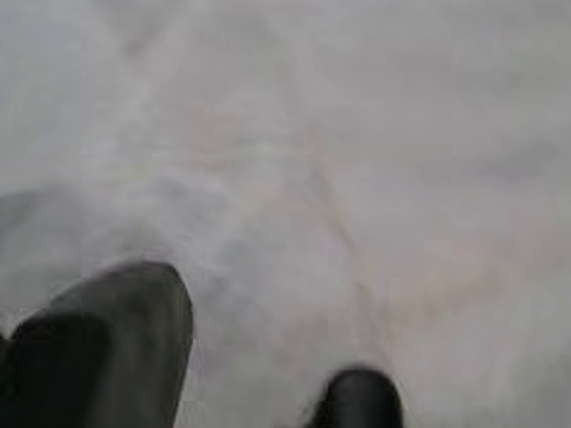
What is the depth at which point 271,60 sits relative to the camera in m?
0.63

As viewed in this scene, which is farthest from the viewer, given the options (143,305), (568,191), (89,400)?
(568,191)

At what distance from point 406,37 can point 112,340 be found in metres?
0.58

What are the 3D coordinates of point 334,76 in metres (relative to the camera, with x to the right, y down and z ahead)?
(0.039, -0.112, 0.628)

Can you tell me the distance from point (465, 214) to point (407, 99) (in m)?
0.10

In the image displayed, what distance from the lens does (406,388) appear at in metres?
0.62

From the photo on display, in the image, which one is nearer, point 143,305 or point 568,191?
point 143,305

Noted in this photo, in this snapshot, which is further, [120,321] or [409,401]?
[409,401]

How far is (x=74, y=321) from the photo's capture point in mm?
75

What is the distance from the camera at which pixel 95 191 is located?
0.65 m

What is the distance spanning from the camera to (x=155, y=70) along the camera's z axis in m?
0.65

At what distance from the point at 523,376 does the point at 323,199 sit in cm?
21.3

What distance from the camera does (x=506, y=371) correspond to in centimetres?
60.7

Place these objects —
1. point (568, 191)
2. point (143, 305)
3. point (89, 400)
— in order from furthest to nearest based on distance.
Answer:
1. point (568, 191)
2. point (143, 305)
3. point (89, 400)

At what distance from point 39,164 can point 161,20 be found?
0.16 meters

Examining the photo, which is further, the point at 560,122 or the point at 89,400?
the point at 560,122

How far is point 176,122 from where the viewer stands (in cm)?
64.4

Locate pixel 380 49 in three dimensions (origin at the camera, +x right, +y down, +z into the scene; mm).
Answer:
(76, -133, 623)

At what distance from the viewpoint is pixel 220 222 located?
0.64 metres

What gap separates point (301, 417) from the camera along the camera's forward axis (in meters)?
0.63

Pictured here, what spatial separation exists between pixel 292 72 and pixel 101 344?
1.884 feet

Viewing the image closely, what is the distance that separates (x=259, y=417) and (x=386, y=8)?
347 mm

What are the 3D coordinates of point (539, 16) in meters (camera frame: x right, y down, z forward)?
(0.202, -0.158, 0.613)
